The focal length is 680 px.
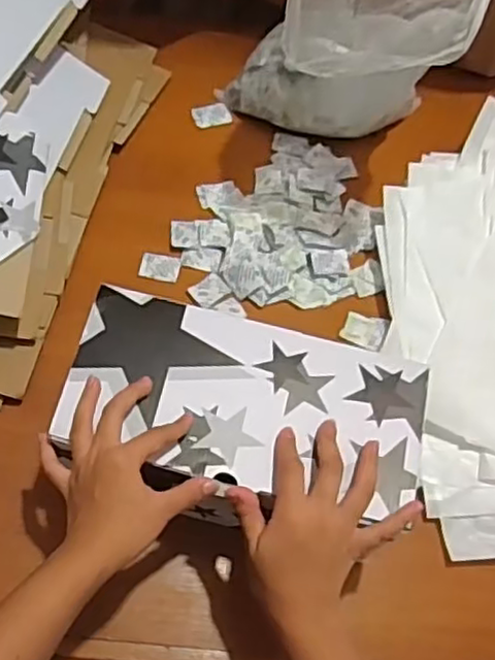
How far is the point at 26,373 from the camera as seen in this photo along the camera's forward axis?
624 millimetres

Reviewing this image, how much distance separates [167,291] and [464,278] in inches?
11.65

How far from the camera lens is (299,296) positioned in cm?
72.7

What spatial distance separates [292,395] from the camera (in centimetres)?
55.6

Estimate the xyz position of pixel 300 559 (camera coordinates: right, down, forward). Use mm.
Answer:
(36, 162, 465)

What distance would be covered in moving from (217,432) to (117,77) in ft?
1.572

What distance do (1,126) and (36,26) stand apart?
12.0 centimetres

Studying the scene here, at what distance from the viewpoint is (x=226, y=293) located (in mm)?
713

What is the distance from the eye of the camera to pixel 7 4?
70.7 centimetres

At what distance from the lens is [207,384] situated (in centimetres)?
54.9

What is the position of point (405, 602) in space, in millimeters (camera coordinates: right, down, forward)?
(134, 239, 585)

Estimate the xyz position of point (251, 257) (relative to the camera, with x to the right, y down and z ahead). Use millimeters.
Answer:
(-2, -67, 732)

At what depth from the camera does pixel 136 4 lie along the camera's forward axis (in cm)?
94.7

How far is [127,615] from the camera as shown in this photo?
0.530 m

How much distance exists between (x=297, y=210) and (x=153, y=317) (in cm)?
26.7

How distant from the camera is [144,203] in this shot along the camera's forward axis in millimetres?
755

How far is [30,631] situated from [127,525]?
0.097 meters

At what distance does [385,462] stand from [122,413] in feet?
0.673
